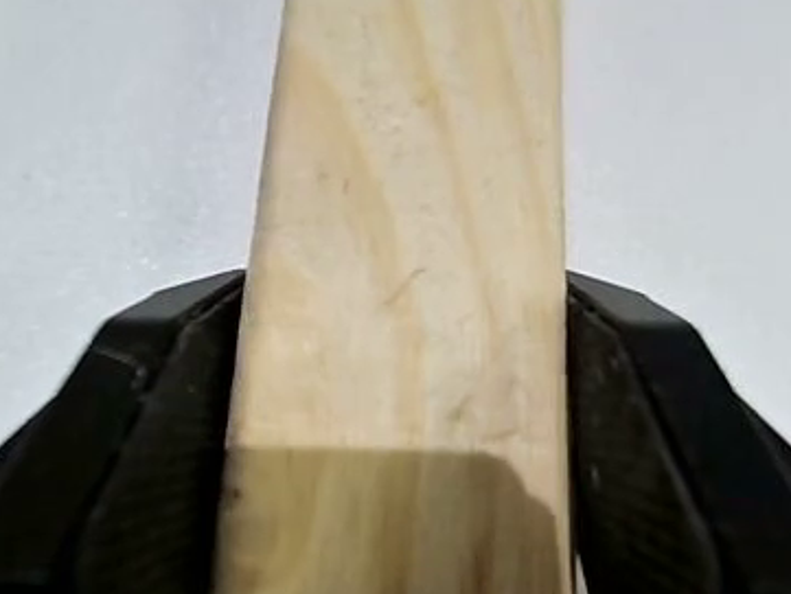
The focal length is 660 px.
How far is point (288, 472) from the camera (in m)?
0.073
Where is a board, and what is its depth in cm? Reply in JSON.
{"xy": [395, 581], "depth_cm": 6.9}
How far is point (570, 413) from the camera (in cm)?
8.0
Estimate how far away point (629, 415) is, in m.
0.068
